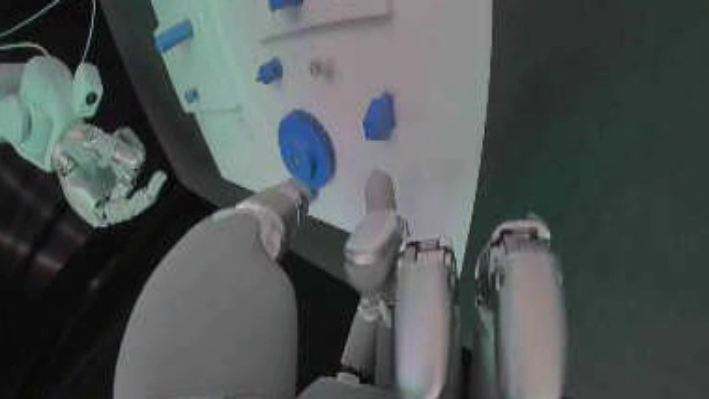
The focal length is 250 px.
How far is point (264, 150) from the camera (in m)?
0.28
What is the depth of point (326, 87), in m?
0.18
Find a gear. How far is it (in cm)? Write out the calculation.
Position in the image: (305, 147)
Edges: (280, 124), (332, 175)
Size in pixels = √((332 − 280)² + (175 − 124)²) = 73 px
True size ≈ 5.8 cm
Depth = focal length × true size / size in pixels = 250 × 5.8 / 73 = 19.9 cm
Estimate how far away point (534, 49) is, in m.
0.09
